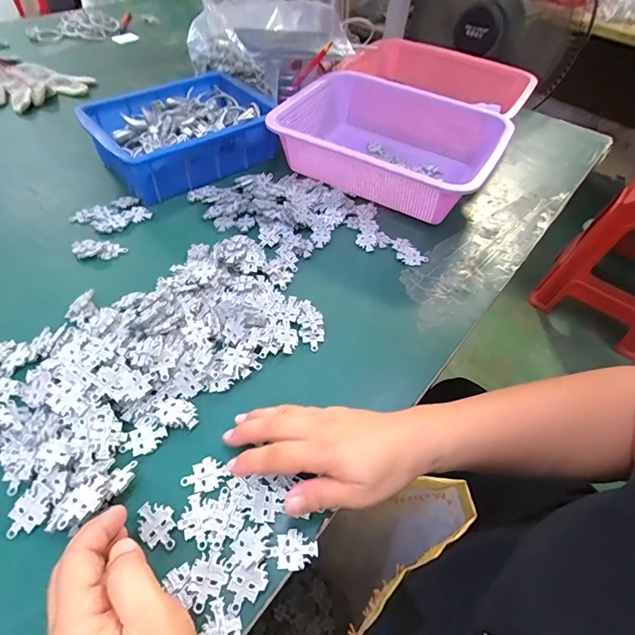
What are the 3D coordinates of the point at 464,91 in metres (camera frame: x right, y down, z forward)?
(0.285, -0.438, 0.771)

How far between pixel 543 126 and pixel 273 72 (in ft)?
1.70

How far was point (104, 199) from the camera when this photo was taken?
54.4 cm

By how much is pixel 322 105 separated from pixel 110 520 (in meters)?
0.59

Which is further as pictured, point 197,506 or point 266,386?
point 266,386

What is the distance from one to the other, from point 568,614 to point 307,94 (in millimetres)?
626

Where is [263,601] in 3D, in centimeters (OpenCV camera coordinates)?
(-3.6, 19.0, 26.6)

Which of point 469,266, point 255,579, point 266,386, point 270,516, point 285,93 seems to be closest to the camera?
point 255,579

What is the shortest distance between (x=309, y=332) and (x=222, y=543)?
200 mm

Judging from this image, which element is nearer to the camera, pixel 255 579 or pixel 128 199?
pixel 255 579

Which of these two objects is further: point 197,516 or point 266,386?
point 266,386

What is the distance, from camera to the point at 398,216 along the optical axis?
546mm

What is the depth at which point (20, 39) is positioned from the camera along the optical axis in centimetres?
83.2

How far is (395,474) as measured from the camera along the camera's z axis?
283mm

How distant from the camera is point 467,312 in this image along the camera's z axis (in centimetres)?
44.4

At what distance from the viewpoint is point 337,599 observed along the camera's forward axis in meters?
0.72

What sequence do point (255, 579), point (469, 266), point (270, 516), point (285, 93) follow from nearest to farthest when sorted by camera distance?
point (255, 579)
point (270, 516)
point (469, 266)
point (285, 93)

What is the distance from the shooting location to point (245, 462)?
291 mm

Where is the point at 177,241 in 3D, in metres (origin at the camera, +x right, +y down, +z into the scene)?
(-0.174, -0.095, 0.495)

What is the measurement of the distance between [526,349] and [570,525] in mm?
1215

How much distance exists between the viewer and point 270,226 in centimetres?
50.4

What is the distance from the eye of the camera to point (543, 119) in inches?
29.90

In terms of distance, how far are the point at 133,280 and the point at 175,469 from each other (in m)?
0.23
